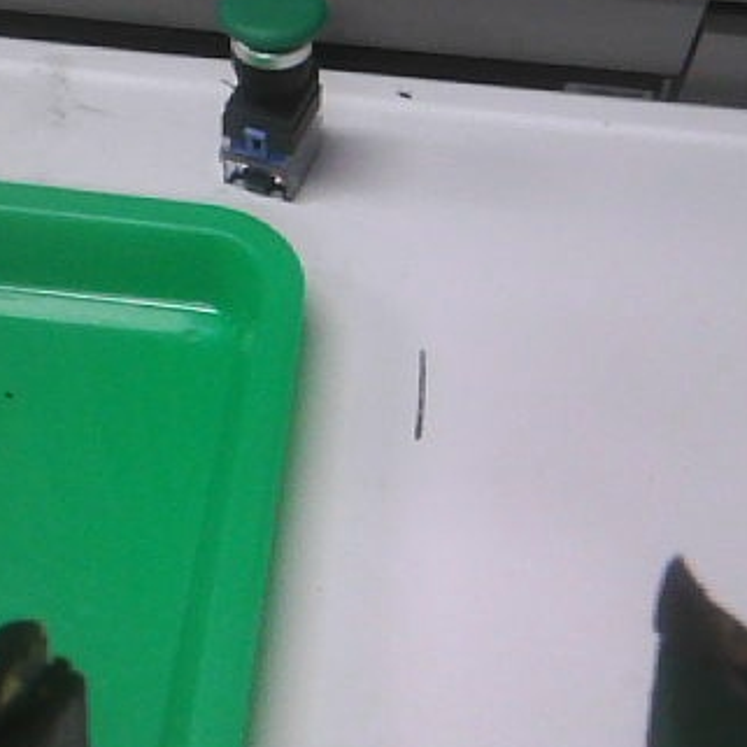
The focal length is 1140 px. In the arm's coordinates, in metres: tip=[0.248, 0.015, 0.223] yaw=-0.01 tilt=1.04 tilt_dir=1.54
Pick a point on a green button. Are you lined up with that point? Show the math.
Green button: at (275, 12)
Going straight down, the gripper lands: below the picture
Error right in the picture ≈ -0.020 m
Error up in the picture ≈ 0.299 m
Picture right, in the arm's axes = (cos(yaw), sin(yaw)) = (cos(-0.01), sin(-0.01)) = (1.000, -0.010)
Picture up, in the arm's axes = (-sin(yaw), cos(yaw)) = (0.010, 1.000)
Move = error right × picture right + error up × picture up = -0.020 × (1.000, -0.010) + 0.299 × (0.010, 1.000) = (-0.017, 0.299) m
New position = tip + move = (0.248, 0.015) + (-0.017, 0.299) = (0.231, 0.314) m
Length of the move = √((-0.017)² + 0.299²) = 0.299 m
Lined up (within 0.02 m)? 0.299 ≥ 0.02, so no
